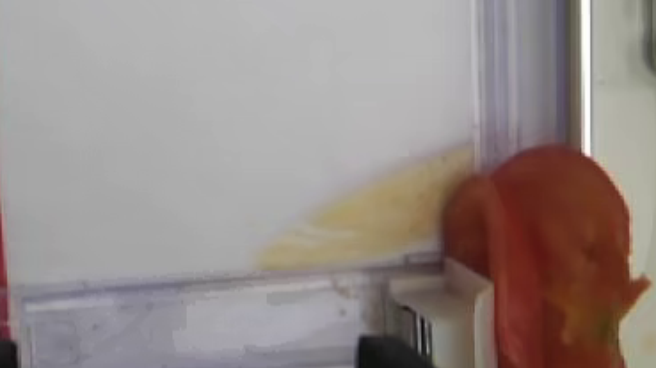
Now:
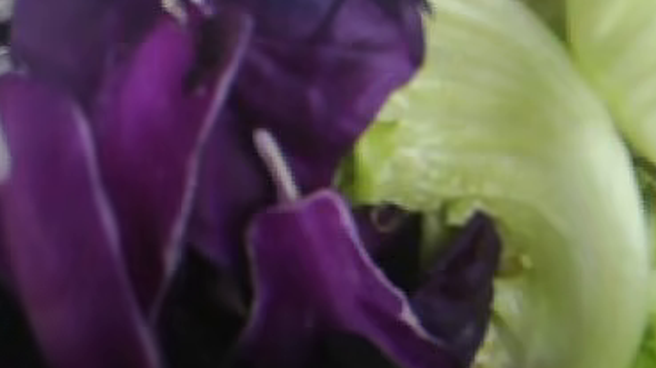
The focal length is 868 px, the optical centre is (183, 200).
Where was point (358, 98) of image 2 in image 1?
out of view
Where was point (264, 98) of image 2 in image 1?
out of view
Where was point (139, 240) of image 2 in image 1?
out of view
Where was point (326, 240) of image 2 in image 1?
out of view
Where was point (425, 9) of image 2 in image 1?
out of view
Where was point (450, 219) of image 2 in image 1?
out of view
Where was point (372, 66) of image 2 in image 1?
out of view
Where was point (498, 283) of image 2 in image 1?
out of view
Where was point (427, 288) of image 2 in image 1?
out of view
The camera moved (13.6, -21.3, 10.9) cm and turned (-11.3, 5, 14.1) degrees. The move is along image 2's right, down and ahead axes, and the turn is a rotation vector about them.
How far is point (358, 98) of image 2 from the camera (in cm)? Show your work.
Same point in image 1: out of view, so can't triangulate
Estimated depth ~ 10.7 cm
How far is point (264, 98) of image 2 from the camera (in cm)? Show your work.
Same point in image 1: out of view, so can't triangulate
Estimated depth ~ 10.9 cm
